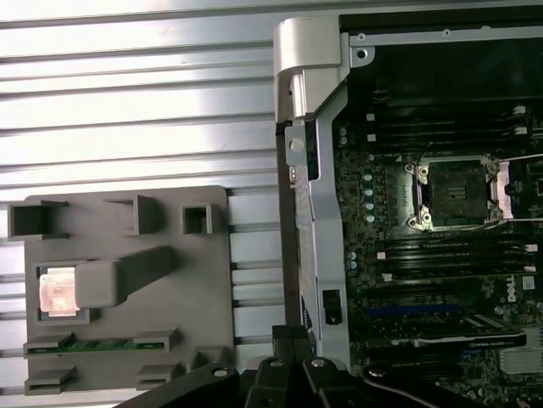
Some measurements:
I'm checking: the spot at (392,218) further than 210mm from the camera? Yes
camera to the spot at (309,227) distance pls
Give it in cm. Around 21.4cm
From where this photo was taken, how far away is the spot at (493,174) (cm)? Around 33.5cm
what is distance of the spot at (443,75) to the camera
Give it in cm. Around 26.1cm
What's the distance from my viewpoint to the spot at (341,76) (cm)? Around 19.6cm
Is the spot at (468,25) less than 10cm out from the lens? No
